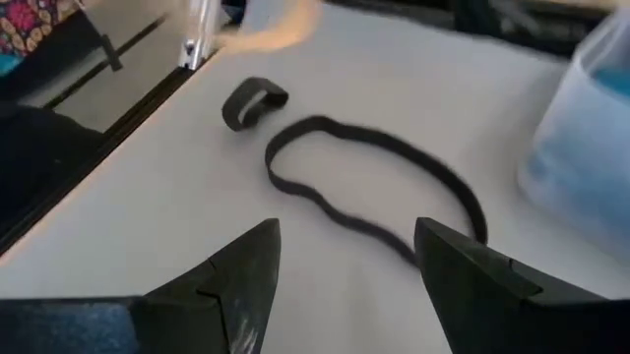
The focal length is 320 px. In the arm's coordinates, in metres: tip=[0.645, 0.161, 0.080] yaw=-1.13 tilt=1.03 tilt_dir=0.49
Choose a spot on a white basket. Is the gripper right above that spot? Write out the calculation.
White basket: pixel (574, 171)
Going straight down, the gripper lands at: (351, 298)
Gap right in the picture: about 0.120 m
Gap up in the picture: about 0.054 m
Picture right, in the arm's axes = (cos(yaw), sin(yaw)) = (cos(-1.13), sin(-1.13)) = (0.427, -0.904)
Picture up, in the arm's axes = (-sin(yaw), cos(yaw)) = (0.904, 0.427)
Move = gap right * picture right + gap up * picture up = 0.120 * (0.427, -0.904) + 0.054 * (0.904, 0.427) = (0.100, -0.085) m
Goal = tip + move = (0.645, 0.161) + (0.100, -0.085) = (0.745, 0.076) m
Distance to move = sqrt(0.100^2 + (-0.085)^2) = 0.131 m
Lined up (within 0.02 m)? 0.131 >= 0.02, so no
